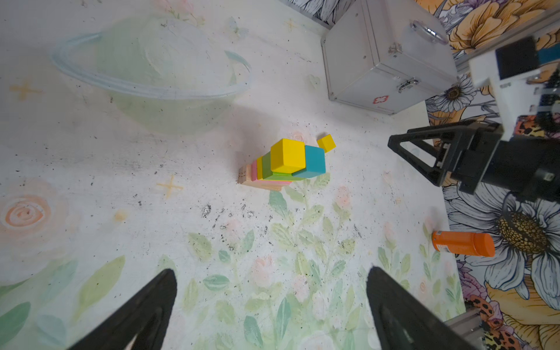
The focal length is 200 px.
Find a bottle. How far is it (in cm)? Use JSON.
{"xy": [461, 242], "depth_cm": 49.3}
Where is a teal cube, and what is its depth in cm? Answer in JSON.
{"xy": [314, 161], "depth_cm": 23.3}
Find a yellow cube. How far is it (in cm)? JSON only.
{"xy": [286, 155], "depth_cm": 21.7}
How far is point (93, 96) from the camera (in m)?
0.26
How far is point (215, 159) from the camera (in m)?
0.31
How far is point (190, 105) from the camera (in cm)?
31.3
